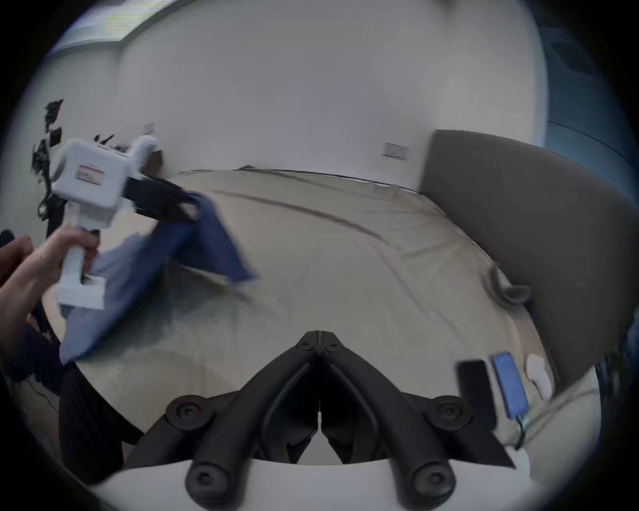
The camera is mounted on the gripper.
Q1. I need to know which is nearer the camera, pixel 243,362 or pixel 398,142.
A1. pixel 243,362

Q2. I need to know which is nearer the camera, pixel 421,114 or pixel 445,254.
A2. pixel 445,254

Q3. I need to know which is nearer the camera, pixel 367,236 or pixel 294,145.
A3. pixel 367,236

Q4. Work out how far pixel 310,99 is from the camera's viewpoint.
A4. about 986 millimeters

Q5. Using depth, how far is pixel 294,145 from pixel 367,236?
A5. about 997 millimeters

